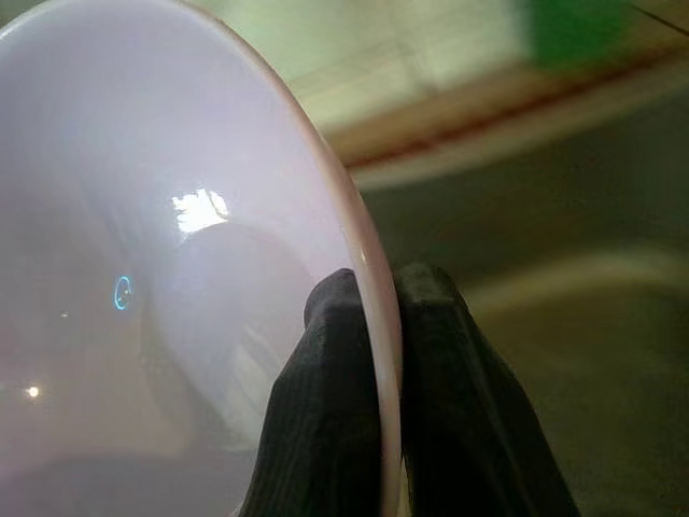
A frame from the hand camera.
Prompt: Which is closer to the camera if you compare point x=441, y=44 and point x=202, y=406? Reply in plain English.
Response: Point x=202, y=406 is closer to the camera.

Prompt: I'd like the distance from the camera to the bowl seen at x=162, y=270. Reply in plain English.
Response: It's about 5.2 in away.

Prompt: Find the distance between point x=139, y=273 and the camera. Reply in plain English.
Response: Somewhere near 5.3 in.

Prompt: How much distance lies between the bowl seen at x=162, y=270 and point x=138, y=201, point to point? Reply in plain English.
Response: Approximately 0.9 in.

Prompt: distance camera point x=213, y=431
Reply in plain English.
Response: Roughly 4.8 in from the viewpoint.

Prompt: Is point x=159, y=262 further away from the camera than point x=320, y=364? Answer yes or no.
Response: yes

